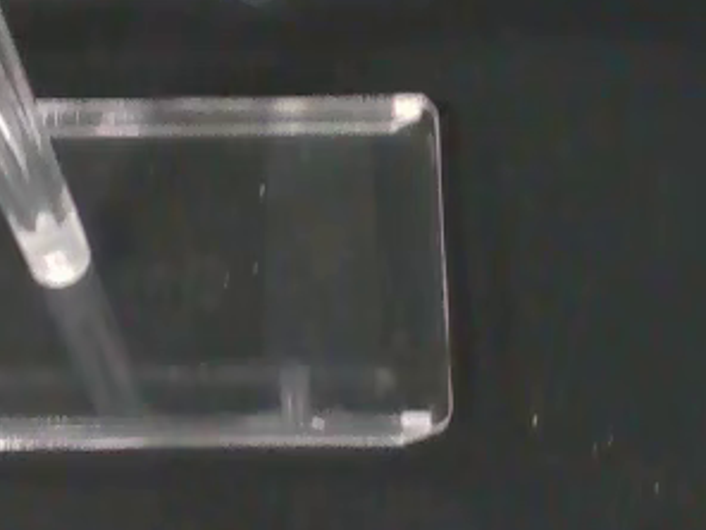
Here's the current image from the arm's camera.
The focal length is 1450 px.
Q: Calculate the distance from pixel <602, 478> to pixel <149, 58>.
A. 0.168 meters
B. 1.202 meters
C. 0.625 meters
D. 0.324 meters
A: A
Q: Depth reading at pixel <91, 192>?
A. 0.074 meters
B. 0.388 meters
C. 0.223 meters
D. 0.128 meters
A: B
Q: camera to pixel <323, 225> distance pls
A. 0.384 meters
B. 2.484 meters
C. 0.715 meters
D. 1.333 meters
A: A
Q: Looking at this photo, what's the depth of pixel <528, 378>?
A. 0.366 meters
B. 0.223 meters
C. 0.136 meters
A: A
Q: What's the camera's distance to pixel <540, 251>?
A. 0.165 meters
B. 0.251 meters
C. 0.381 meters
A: C
